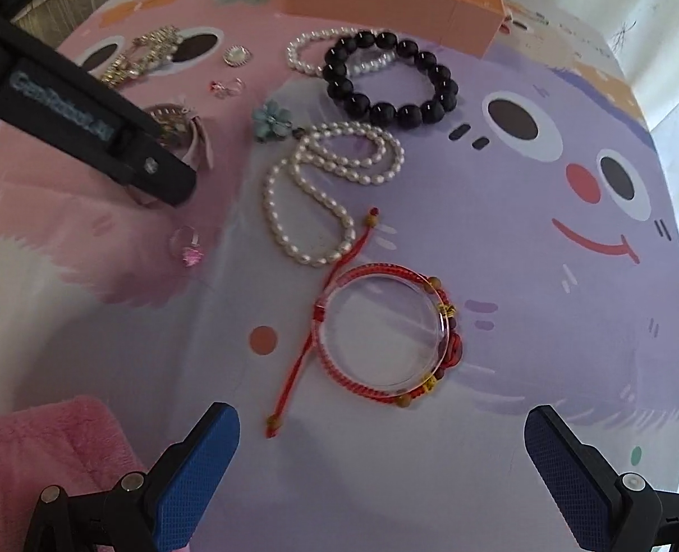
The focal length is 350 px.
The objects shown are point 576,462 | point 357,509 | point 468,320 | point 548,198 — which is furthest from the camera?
point 548,198

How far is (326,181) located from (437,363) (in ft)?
0.347

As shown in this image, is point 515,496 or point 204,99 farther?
point 204,99

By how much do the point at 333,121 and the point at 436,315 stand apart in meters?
0.125

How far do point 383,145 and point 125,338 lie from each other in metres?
0.167

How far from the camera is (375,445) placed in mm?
136

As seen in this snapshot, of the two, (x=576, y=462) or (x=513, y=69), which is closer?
(x=576, y=462)

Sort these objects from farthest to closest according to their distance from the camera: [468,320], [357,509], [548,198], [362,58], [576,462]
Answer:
1. [362,58]
2. [548,198]
3. [468,320]
4. [357,509]
5. [576,462]

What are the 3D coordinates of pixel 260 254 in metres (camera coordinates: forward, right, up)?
(0.160, -0.038, 0.010)

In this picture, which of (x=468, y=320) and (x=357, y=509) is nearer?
(x=357, y=509)

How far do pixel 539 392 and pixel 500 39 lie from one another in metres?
0.308

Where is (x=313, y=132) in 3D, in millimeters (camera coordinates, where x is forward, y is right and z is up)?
(180, -16, 80)

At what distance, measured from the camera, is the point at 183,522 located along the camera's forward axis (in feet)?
0.210

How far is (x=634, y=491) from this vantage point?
4.6cm

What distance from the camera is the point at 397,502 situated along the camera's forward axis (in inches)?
5.05

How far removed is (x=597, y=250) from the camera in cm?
17.7

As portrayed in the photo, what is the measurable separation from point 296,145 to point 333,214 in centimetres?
4.9

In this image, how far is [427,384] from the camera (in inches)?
5.46

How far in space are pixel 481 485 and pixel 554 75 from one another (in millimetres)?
338

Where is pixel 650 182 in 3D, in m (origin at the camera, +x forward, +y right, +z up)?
(0.209, 0.276, 0.098)

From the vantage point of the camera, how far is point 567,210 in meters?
0.183

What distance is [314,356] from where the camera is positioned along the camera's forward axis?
0.483 feet

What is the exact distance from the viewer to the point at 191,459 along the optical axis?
3.01 inches
